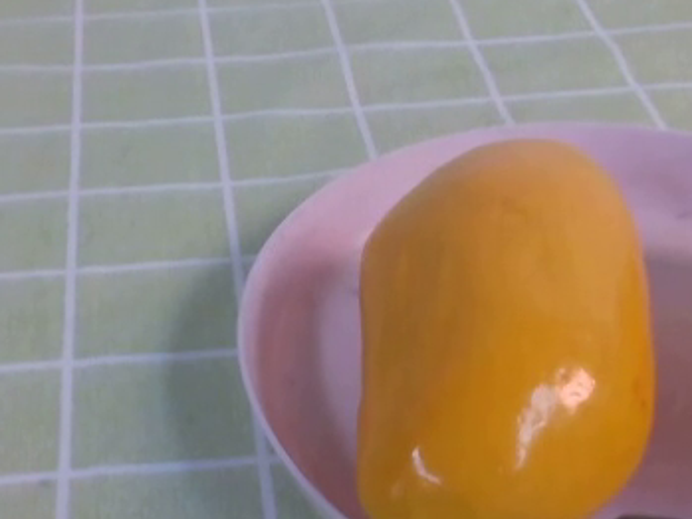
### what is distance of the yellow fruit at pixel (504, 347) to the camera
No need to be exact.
235mm

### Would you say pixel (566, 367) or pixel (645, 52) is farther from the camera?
pixel (645, 52)

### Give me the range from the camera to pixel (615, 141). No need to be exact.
366mm

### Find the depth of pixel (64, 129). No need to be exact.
405mm

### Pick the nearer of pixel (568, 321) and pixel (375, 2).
pixel (568, 321)

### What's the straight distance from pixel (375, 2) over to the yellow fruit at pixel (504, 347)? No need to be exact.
278mm

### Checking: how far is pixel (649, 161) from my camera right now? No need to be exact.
366mm

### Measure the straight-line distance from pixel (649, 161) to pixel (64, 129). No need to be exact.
188mm

